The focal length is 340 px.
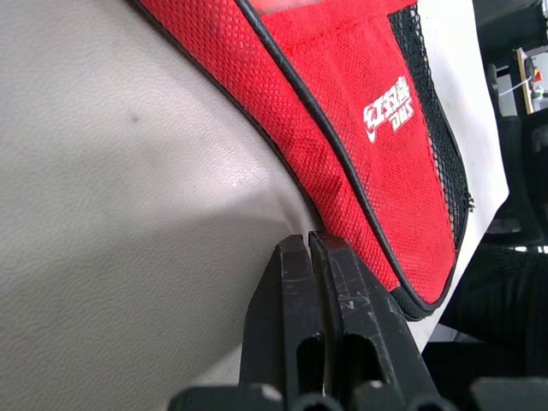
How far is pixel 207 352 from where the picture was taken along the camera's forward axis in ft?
0.280

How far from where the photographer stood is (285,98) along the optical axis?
0.090 metres

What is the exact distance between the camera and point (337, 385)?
0.065 m

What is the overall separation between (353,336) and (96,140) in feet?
0.214

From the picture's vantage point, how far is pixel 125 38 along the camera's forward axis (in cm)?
7.5

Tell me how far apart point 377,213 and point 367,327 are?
0.205 ft

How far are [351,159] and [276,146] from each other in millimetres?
25

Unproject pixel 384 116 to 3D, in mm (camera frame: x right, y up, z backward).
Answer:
(42, 35, -129)

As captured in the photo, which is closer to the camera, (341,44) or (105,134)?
(105,134)

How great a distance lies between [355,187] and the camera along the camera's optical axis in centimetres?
10.6

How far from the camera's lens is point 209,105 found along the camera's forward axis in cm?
8.9

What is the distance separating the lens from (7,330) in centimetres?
5.9

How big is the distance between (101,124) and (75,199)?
1.7 cm

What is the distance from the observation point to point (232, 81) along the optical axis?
87 mm

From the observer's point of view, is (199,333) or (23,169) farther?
(199,333)

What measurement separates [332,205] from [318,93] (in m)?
0.035

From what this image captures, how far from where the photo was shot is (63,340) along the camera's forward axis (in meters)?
0.065

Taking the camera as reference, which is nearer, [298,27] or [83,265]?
[83,265]

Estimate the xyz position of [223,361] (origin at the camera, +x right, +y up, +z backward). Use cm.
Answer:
(-1.3, -4.1, -8.9)

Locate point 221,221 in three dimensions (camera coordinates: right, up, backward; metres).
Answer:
(-0.014, -0.004, -0.091)

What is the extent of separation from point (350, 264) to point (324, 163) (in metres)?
0.036
